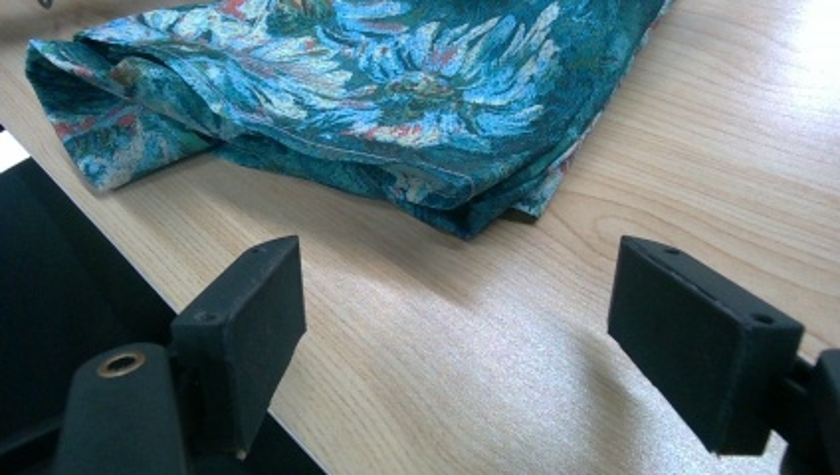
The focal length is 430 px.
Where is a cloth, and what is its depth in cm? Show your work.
Location: (397, 90)
Opposite edges: (48, 118), (595, 118)
Size in the image = 595 - 48 = 547 px
Actual size: about 21.2 cm
Distance = focal length * actual size / size in the image = 430 * 21.2 / 547 = 16.7 cm
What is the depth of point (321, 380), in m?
0.117
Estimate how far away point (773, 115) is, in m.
0.151
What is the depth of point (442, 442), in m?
0.104
